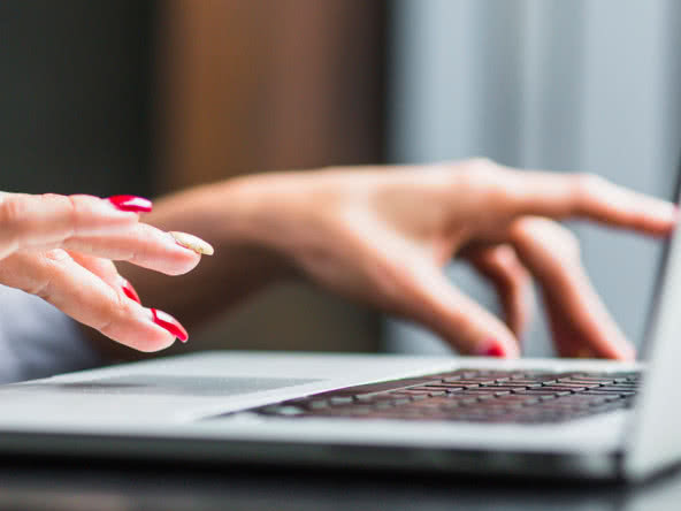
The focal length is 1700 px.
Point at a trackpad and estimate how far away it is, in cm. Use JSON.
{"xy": [169, 384], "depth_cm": 58.2}
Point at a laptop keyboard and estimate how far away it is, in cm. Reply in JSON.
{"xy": [473, 397], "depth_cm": 53.1}
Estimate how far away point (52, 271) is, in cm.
61.3
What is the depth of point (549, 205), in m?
0.848
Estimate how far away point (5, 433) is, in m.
0.485
